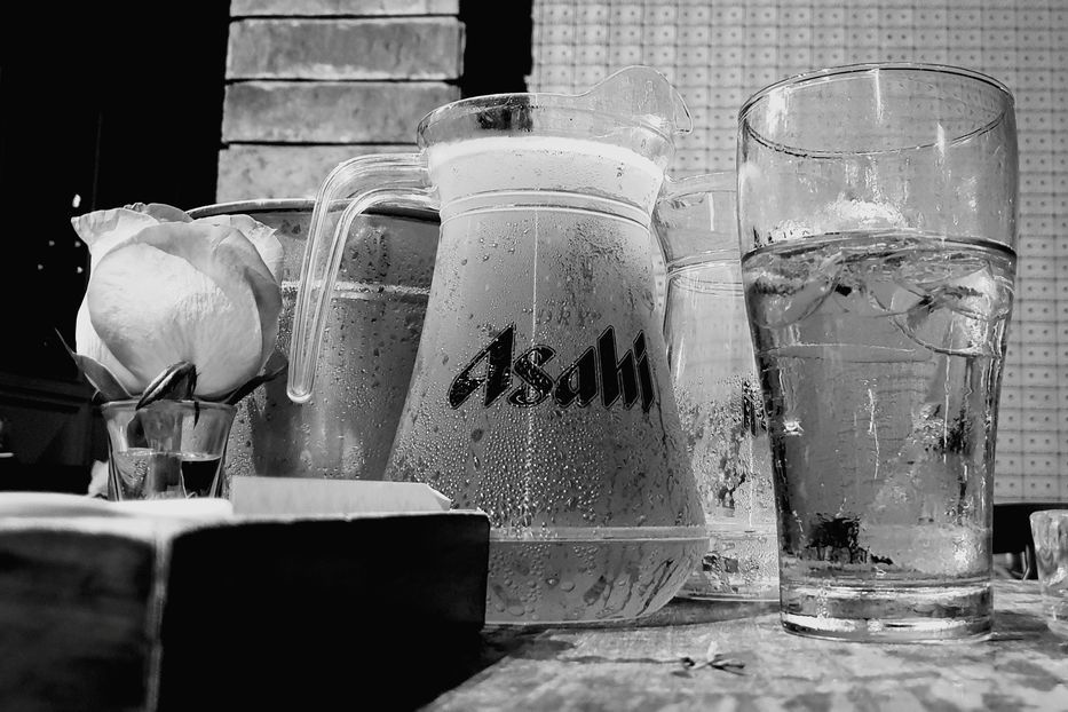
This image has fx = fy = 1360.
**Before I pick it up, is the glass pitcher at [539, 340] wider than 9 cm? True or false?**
true

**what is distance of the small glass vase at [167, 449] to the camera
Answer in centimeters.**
46.0 cm.

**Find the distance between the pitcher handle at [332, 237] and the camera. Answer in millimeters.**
492 mm from the camera.

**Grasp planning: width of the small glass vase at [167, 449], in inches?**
Approximately 1.6 in.

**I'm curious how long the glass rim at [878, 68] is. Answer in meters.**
About 0.088 m.

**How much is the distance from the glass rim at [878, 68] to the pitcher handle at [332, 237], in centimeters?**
My estimate is 20.3 cm.

